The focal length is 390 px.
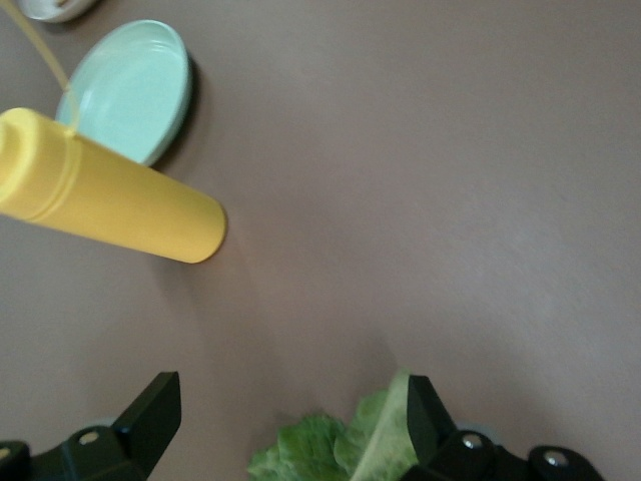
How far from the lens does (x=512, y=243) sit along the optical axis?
0.812 ft

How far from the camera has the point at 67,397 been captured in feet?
1.250

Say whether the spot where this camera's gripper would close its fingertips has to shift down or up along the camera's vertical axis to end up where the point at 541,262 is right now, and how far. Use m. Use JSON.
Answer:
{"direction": "up", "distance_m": 0.047}

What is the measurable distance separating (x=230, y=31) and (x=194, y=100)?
8.3 centimetres

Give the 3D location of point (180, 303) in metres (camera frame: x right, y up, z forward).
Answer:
(-0.128, -0.055, 0.348)

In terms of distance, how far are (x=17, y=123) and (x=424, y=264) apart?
0.836 ft

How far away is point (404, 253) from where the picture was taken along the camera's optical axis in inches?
10.82

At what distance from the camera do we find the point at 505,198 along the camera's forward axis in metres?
0.255

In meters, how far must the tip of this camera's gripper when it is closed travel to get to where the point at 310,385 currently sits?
0.125

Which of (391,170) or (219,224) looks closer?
(391,170)

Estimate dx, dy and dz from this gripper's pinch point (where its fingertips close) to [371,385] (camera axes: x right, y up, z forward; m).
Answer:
(0.044, -0.038, 0.100)

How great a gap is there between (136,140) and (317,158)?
0.219 m

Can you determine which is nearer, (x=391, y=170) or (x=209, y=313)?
(x=391, y=170)

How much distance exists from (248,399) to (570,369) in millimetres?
219

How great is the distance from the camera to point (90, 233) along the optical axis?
0.831ft

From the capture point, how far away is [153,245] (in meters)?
0.295

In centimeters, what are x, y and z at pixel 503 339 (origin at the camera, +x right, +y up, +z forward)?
(11.1, -6.0, 23.7)

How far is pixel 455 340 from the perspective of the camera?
0.248 metres

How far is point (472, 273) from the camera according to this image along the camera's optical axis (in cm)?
25.3

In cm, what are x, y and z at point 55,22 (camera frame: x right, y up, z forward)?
(-37.8, 31.0, 54.3)

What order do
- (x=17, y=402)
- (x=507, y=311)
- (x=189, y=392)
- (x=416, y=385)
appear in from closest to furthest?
(x=416, y=385) → (x=507, y=311) → (x=189, y=392) → (x=17, y=402)

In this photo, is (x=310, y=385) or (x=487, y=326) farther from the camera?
(x=310, y=385)

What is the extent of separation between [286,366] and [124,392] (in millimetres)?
171

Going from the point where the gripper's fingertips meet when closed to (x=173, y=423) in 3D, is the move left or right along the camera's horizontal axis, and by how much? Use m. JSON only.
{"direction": "left", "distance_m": 0.045}

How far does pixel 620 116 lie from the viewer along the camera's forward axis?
238 mm

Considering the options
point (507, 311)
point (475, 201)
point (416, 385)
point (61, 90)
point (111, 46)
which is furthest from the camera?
point (61, 90)

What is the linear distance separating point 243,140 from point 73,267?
24.3 centimetres
